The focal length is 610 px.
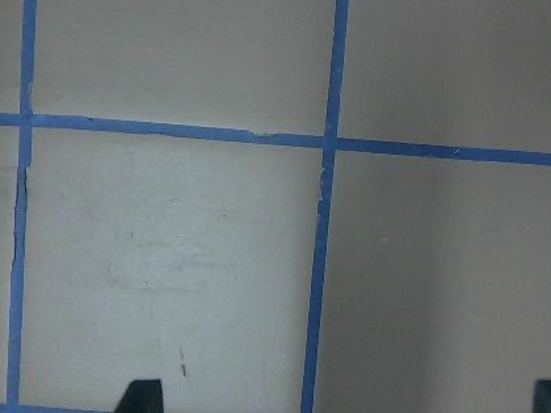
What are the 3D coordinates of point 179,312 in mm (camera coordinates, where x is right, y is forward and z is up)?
(-78, 499, -85)

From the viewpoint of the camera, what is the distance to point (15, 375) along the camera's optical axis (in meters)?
0.509

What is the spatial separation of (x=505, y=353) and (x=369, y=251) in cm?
14.1

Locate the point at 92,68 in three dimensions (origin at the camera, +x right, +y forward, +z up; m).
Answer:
(-0.142, 0.473, 0.107)

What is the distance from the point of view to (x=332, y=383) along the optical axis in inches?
19.83

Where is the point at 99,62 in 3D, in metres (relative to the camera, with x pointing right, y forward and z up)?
(-0.137, 0.472, 0.113)

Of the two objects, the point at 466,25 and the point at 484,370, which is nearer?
the point at 466,25

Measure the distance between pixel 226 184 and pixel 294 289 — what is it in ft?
0.331

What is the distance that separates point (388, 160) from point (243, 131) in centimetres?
11.8

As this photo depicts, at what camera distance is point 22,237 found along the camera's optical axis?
1.618 ft

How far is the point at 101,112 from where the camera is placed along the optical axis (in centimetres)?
47.8

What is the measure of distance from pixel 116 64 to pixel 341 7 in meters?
0.181

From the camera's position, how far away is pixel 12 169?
48.6 cm

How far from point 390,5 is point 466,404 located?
32.9cm

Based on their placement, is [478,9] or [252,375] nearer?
[478,9]

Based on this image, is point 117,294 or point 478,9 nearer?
point 478,9

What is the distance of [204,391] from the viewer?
0.507 meters

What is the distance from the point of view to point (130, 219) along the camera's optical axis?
48.9cm

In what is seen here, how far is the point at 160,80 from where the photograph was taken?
0.473m

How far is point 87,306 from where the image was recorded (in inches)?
19.67

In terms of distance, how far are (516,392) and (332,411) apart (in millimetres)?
152
